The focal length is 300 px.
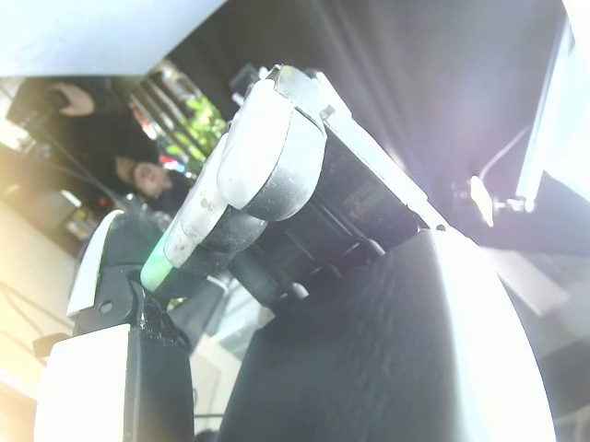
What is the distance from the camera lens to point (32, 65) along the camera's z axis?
313mm

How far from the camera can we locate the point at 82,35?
1.050 feet

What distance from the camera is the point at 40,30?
27.9 centimetres

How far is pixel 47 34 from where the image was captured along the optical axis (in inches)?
11.38
